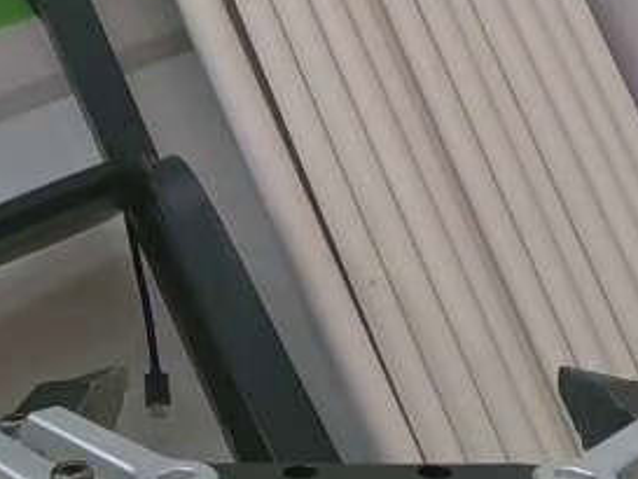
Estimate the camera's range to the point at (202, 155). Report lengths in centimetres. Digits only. 90.6
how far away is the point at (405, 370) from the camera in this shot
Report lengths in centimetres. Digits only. 79.5
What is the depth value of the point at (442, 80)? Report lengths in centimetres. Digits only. 82.0
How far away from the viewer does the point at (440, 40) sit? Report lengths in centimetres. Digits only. 82.2
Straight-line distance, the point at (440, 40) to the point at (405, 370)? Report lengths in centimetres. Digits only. 29.6
